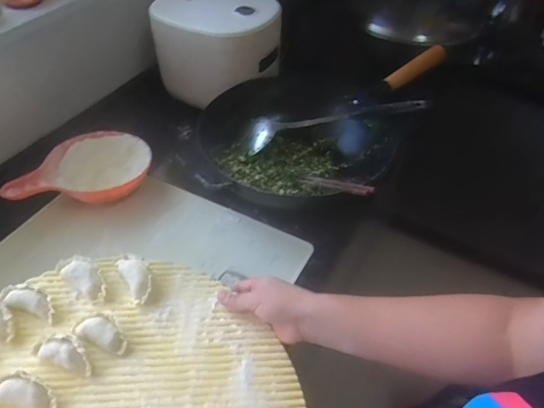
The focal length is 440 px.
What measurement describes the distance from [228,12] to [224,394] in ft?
2.254

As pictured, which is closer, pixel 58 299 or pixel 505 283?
pixel 58 299

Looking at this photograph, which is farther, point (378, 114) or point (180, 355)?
point (378, 114)

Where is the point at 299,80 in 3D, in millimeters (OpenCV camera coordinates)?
(56, -247, 874)

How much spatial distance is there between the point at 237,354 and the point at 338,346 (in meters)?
0.106

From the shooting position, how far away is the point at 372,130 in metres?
0.813

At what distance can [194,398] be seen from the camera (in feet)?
1.398

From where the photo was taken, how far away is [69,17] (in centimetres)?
88.8

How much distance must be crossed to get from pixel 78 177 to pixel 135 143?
11.5cm

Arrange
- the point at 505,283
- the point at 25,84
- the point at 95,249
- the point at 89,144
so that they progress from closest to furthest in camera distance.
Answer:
1. the point at 95,249
2. the point at 89,144
3. the point at 25,84
4. the point at 505,283

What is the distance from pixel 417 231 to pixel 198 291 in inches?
43.86

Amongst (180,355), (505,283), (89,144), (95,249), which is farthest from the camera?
(505,283)

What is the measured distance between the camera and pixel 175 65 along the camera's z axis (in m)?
0.887

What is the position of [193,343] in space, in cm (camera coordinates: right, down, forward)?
(-8.4, 14.9, 46.1)

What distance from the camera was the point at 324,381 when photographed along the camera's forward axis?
2.199 feet

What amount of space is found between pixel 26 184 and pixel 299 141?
48.7cm

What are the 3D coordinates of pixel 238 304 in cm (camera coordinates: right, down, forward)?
(-3.7, 11.1, 47.6)

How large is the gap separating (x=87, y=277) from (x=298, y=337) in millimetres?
241

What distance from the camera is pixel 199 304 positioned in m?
0.486

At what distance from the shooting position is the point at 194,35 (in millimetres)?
807

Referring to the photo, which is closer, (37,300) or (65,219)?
(37,300)

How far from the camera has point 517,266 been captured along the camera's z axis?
1.349m

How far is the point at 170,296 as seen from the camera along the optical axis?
0.488 m
